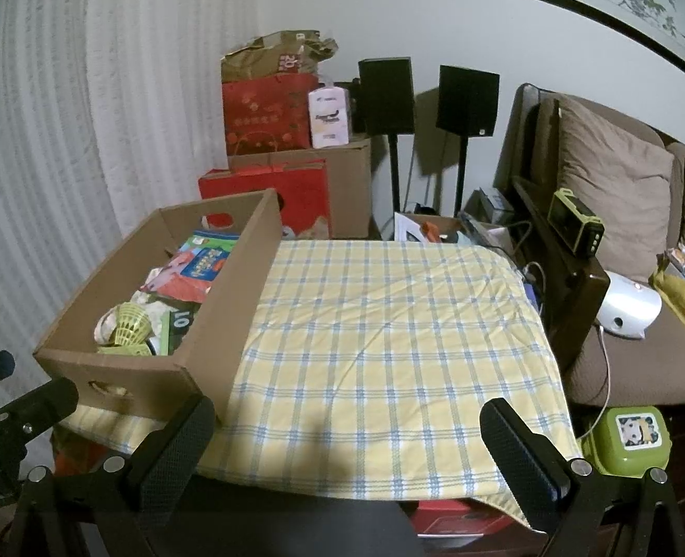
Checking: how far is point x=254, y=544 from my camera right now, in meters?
The depth is 0.171 meters.

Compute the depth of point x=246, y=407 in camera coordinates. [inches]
Around 11.0 inches.

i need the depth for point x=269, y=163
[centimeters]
Looks like 78.3 centimeters.

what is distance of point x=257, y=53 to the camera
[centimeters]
Approximately 65.6 centimeters.

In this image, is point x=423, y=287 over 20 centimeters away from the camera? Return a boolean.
True

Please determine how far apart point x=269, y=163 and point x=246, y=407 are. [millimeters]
They're about 666 millimeters apart.

